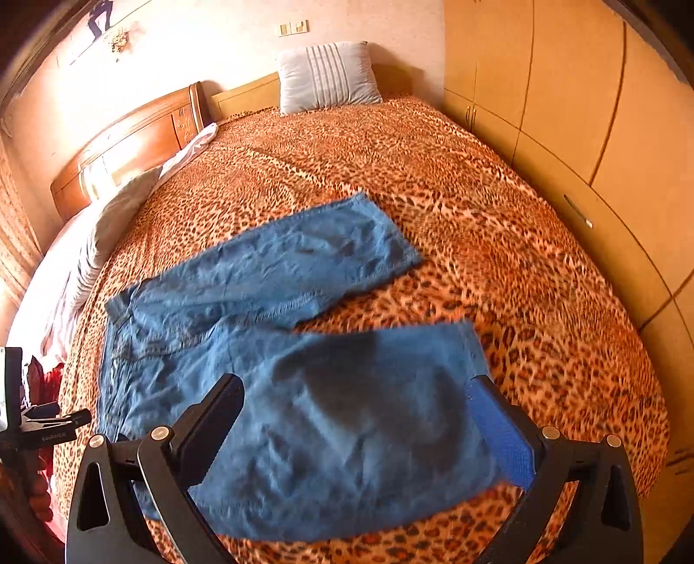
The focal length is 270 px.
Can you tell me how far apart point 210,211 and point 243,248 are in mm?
198

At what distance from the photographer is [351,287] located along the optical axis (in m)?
0.329

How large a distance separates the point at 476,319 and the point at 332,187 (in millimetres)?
367

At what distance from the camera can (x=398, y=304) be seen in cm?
31.9

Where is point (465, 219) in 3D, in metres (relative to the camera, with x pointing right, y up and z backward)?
(0.191, 0.133, -0.407)

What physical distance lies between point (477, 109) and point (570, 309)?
41.55 inches

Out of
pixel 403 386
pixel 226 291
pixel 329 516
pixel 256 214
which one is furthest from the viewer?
pixel 256 214

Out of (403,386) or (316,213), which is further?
(316,213)

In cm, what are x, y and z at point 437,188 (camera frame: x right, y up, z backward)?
(16.5, 21.4, -46.9)

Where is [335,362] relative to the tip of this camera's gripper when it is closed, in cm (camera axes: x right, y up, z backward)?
(-1.8, -2.7, -13.0)

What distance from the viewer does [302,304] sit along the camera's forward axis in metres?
0.316

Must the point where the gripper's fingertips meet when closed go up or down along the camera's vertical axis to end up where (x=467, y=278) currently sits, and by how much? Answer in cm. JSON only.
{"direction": "up", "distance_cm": 6.3}

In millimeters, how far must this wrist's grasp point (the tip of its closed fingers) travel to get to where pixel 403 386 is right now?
134

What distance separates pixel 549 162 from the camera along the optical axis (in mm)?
564

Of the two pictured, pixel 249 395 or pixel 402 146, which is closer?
pixel 249 395

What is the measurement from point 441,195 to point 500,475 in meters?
0.449

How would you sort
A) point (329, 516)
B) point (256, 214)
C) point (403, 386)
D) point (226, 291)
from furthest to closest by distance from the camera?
point (256, 214) > point (226, 291) > point (403, 386) > point (329, 516)

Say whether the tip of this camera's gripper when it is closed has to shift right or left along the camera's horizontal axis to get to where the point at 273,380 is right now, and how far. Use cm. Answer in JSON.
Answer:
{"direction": "left", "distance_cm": 7.7}

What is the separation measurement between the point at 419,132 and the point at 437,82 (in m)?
0.889

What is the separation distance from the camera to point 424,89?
3.747 feet

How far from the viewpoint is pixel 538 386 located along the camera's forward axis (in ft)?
0.774

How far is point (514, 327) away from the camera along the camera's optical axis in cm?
28.0

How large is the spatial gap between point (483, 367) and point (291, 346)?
199mm

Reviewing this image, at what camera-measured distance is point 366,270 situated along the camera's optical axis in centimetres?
34.6

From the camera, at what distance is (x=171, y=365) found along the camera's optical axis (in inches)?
11.06

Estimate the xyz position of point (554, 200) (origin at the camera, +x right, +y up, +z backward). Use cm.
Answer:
(61.2, 29.5, -59.1)
